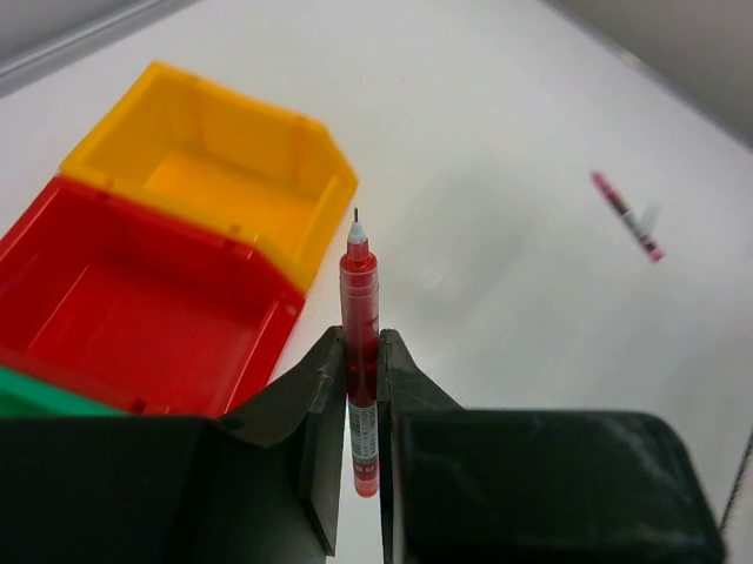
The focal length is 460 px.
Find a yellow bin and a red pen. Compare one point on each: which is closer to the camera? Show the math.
Yellow bin: pixel (252, 170), depth ~ 41.1 cm
Red pen: pixel (359, 282), depth ~ 11.4 cm
Compare the depths: 11.4 < 41.1
Closer: red pen
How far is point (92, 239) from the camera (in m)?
0.324
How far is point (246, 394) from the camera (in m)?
0.299
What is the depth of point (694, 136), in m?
0.561
